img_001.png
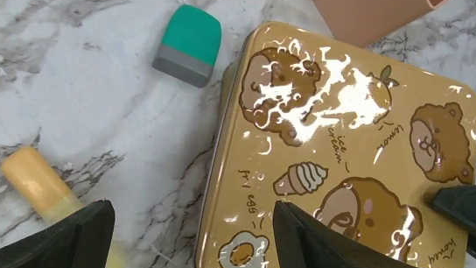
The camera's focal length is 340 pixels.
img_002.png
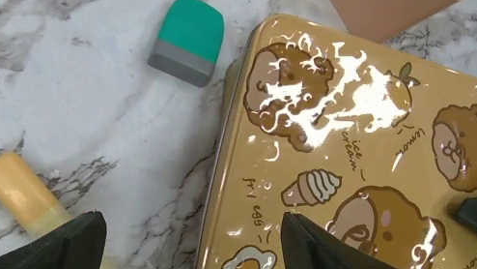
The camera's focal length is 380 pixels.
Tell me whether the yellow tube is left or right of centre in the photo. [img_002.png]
Left.
